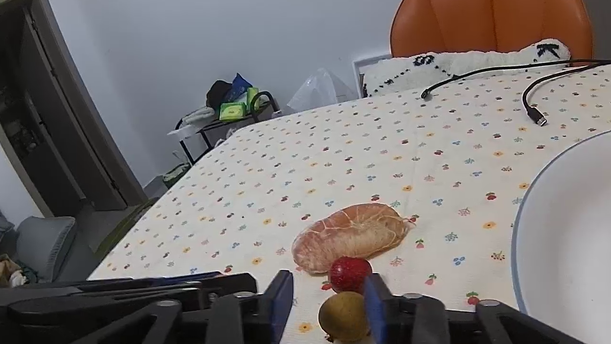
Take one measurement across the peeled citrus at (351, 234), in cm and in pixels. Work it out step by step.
True size ≈ 7.5 cm
Endpoints: (292, 256), (402, 217)
Size in the image = √((402 - 292)² + (256 - 217)²) = 117 px
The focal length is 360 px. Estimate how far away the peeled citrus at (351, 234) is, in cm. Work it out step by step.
Depth = focal length × true size / size in the image = 360 × 7.5 / 117 = 23.1 cm
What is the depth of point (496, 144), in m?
0.275
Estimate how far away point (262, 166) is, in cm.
40.3
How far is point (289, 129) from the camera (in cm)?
47.8
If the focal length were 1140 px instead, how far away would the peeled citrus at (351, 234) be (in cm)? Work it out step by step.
Depth = focal length × true size / size in the image = 1140 × 7.5 / 117 = 73.1 cm
